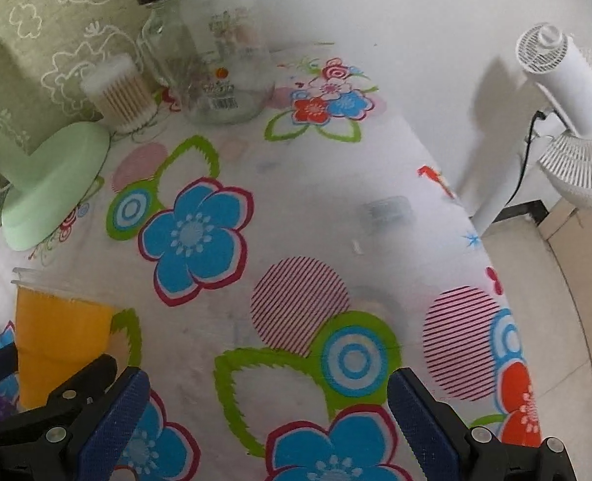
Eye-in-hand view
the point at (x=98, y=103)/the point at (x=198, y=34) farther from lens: point at (x=98, y=103)
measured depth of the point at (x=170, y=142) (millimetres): 248
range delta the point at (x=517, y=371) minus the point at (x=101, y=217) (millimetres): -90
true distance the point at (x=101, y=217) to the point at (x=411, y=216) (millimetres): 239
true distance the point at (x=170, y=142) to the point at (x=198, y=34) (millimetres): 111
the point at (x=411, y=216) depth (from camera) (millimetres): 182
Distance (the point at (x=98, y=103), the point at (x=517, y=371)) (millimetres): 402
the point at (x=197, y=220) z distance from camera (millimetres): 199
